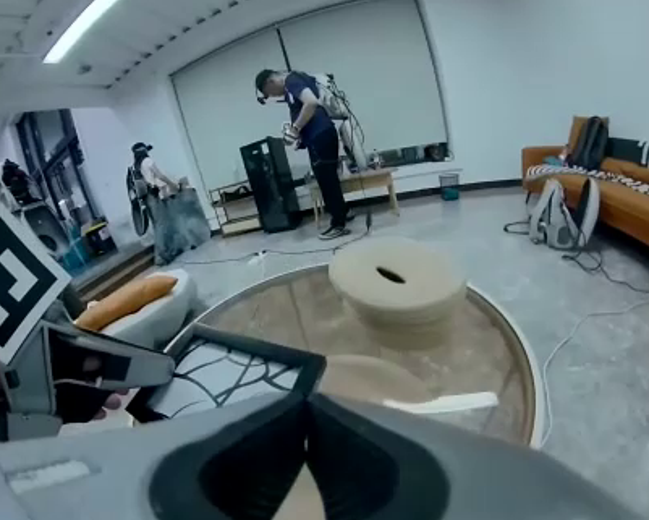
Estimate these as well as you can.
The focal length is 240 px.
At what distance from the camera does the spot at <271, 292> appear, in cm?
62.6 centimetres
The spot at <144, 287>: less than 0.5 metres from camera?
no
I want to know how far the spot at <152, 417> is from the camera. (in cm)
13.9 centimetres
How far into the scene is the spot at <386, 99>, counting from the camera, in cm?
280.3 centimetres
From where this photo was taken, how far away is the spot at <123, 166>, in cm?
336.3 centimetres
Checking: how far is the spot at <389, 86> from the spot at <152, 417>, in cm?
359.4 centimetres
